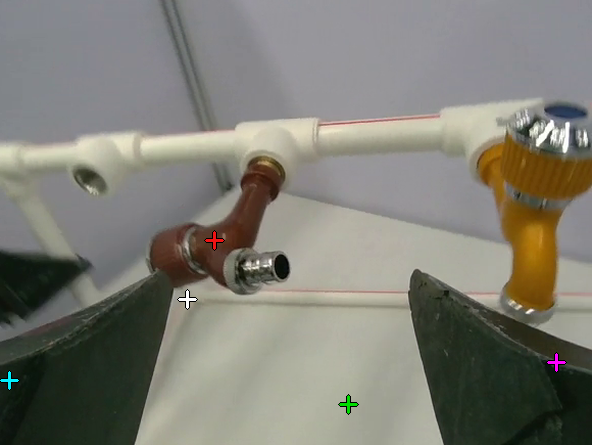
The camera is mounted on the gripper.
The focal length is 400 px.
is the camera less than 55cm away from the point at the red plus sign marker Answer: yes
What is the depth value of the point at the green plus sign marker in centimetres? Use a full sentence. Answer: The estimated depth of the point at the green plus sign marker from the camera is 52.5cm.
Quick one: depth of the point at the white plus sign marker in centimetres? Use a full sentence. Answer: The point at the white plus sign marker is at a depth of 71.2cm.
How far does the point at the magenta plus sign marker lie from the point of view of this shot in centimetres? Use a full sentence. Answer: The point at the magenta plus sign marker appears at a camera distance of 7.1cm.
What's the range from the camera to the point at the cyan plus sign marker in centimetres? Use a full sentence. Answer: From where the picture was taken, the point at the cyan plus sign marker is about 6.4cm away.
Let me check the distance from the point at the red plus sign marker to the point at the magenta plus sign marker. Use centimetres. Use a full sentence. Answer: The vector from the point at the red plus sign marker to the point at the magenta plus sign marker has a length of 18.0cm.
